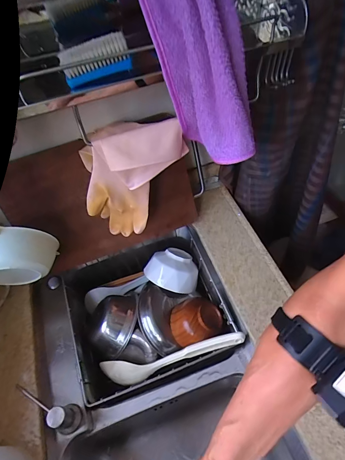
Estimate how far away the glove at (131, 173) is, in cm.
49.7
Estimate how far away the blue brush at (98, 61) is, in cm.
36.2
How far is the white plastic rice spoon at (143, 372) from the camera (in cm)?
55.9
